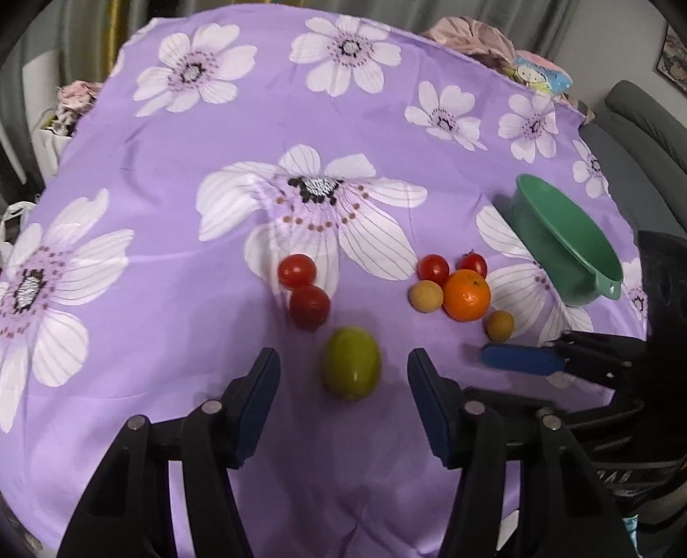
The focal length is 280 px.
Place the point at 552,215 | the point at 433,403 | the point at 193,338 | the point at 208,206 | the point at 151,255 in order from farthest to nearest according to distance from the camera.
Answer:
1. the point at 552,215
2. the point at 208,206
3. the point at 151,255
4. the point at 193,338
5. the point at 433,403

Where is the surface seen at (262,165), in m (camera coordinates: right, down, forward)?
(-0.092, -0.130, 0.285)

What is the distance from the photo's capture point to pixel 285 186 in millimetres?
227

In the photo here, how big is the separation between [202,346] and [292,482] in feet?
0.303

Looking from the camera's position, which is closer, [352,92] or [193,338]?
[193,338]

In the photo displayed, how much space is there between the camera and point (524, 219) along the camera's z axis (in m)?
0.256

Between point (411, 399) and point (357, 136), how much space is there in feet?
1.227

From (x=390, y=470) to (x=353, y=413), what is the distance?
0.139 feet

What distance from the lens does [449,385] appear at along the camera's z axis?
8.7 centimetres

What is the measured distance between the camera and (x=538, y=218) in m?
0.233

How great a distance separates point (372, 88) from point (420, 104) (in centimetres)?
12.9

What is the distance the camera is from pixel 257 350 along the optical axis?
5.35 inches

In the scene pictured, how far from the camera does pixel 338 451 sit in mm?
132

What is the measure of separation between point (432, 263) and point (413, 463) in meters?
0.155

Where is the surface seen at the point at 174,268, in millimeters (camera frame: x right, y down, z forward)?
(-129, -8, 182)

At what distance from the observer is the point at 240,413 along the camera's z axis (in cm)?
7.2

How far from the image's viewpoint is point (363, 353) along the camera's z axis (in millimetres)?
149

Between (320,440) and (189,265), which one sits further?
(189,265)

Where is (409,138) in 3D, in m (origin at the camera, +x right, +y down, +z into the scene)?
(0.115, -0.248, 0.431)

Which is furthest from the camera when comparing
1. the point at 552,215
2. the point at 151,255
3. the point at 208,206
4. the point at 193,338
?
the point at 552,215

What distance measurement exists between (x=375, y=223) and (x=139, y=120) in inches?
17.27

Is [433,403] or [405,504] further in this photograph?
[405,504]

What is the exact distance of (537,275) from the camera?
0.783 ft
